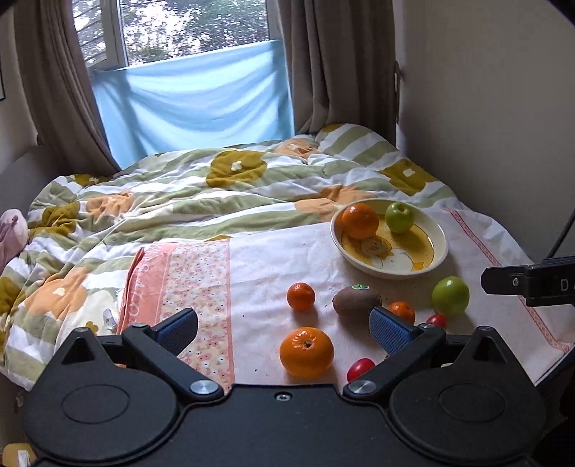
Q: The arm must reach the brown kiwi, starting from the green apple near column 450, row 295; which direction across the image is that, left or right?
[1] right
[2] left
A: [2]
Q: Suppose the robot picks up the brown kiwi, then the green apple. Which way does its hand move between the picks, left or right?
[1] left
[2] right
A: [2]
